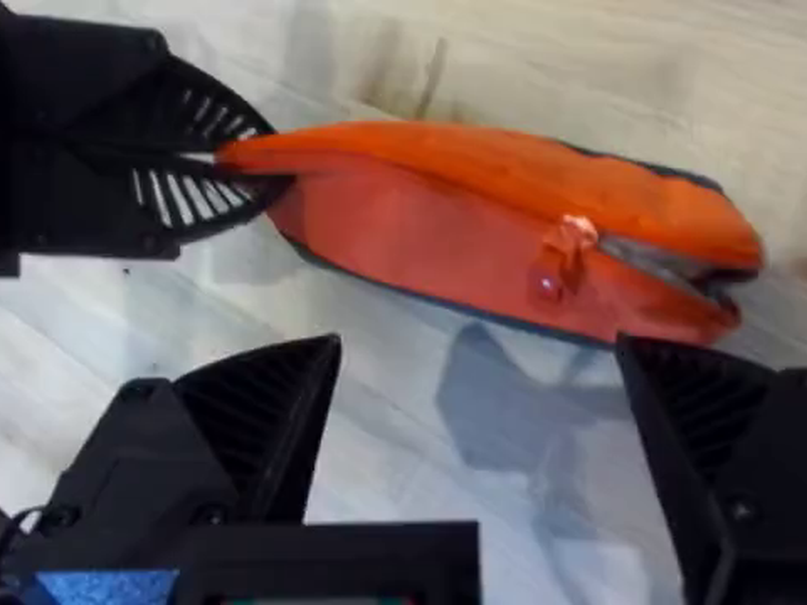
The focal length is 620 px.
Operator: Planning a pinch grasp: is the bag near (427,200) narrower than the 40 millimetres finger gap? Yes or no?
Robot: No
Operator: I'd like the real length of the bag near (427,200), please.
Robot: About 19.9 centimetres
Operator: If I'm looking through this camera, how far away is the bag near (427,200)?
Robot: About 22.6 centimetres
